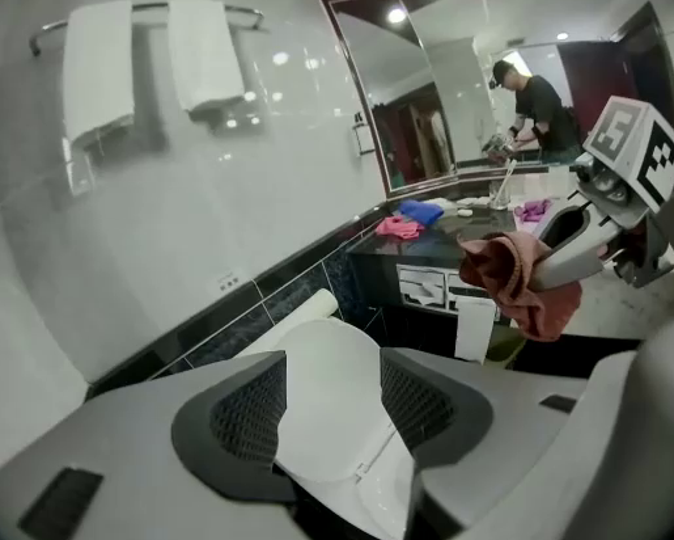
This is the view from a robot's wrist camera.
What distance separates pixel (255, 105) from the camera?
(1) 0.14 meters (2) 0.08 meters (3) 0.23 meters (4) 0.40 meters
Answer: (4)
Which one is closer up, pixel (377, 287) or pixel (204, 150)?
(1) pixel (377, 287) (2) pixel (204, 150)
Answer: (2)
Give me the depth of pixel (363, 129).
(1) 0.63 meters (2) 0.41 meters
Answer: (1)
Of pixel (178, 366) and pixel (270, 148), which sits deeper in the scene?
(1) pixel (270, 148) (2) pixel (178, 366)
Answer: (1)
What is the distance between the camera and pixel (237, 199)?
(1) 0.07 meters (2) 0.13 meters (3) 0.23 meters (4) 0.42 meters
Answer: (4)
Determine the distance from pixel (255, 105) to pixel (270, 148).
(1) 0.09 meters (2) 0.18 meters (3) 0.13 meters
Answer: (3)
What's the as-the-crow-flies distance from pixel (237, 199) to pixel (377, 287)?
(1) 0.54 meters (2) 0.25 meters (3) 1.17 meters (4) 2.53 meters
Answer: (1)
